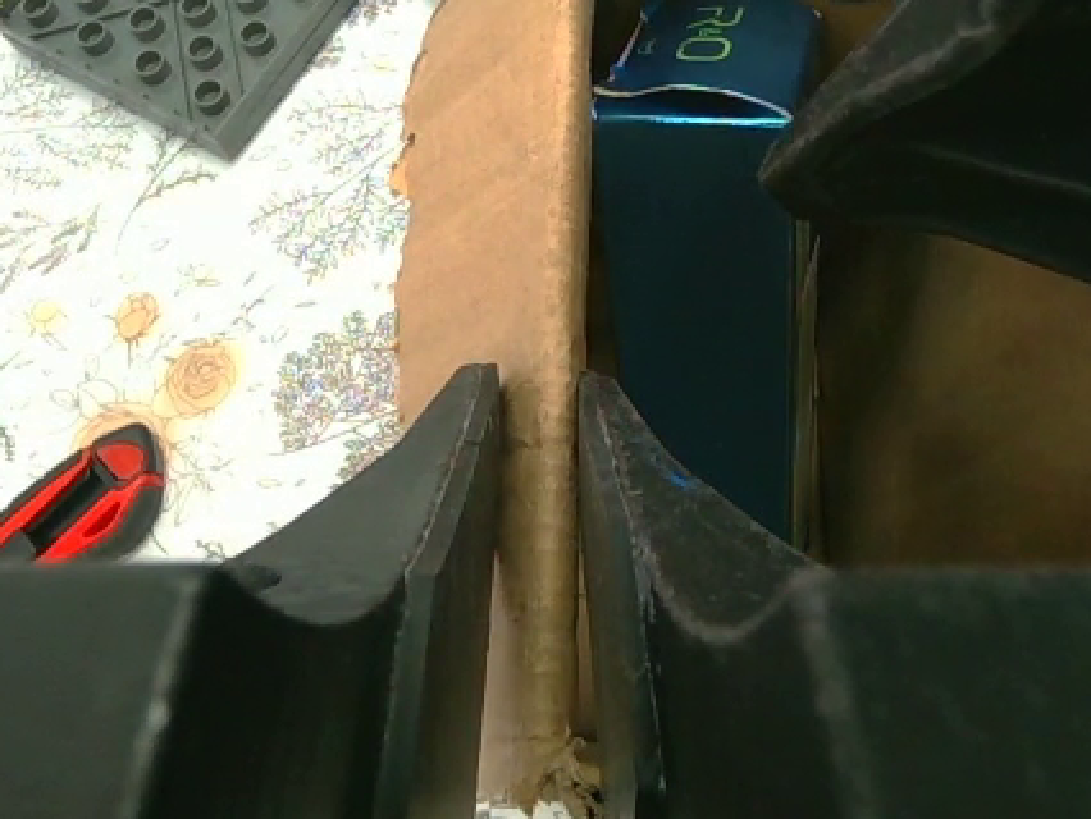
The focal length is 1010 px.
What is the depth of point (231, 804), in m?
0.04
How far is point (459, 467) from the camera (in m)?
0.10
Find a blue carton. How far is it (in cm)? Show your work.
Pixel: (708, 254)
Endpoints: (605, 260), (807, 264)
Size in pixels = sqrt((807 - 605)**2 + (264 - 260)**2) = 202 px
Physical size ~ 4.2 cm
Distance from the camera = focal length * physical size / size in pixels = 1010 * 4.2 / 202 = 21.0 cm
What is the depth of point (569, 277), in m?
0.14
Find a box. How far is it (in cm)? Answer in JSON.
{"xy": [1020, 418], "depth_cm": 20.2}
